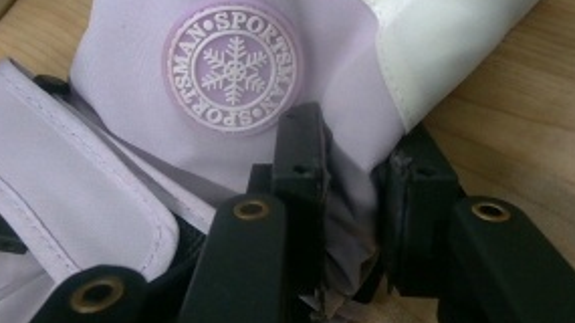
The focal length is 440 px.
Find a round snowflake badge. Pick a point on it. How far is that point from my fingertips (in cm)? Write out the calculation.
Where the fingertips would meet: pixel (336, 148), depth ≈ 11.2 cm
Round snowflake badge: pixel (233, 57), depth ≈ 9.2 cm
Forward = object depth - fingertip depth = 9.2 - 11.2 = -2.0 cm
Right of the fingertips ≈ -2.3 cm
Down from the fingertips ≈ -2.0 cm
Total distance = √(forward² + right² + down²) = √((-2.0)² + (-2.3)² + (-2.0)²) = 3.6 cm
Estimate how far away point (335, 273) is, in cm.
9.0
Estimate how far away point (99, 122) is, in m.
0.095
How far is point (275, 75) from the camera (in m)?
0.094
